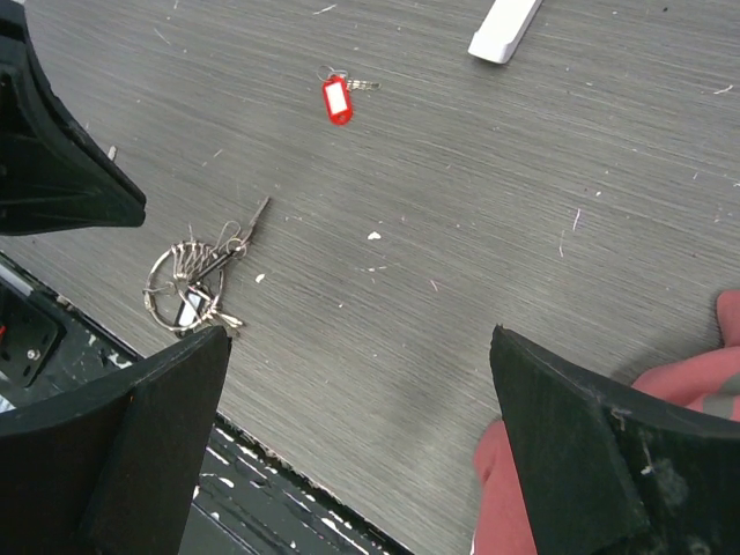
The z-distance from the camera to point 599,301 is 31.6 cm.
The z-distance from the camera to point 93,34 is 53.1 cm.
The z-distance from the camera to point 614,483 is 7.6 cm.
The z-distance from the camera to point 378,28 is 41.7 cm.
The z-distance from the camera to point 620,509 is 7.4 cm.
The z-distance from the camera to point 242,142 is 43.3 cm.
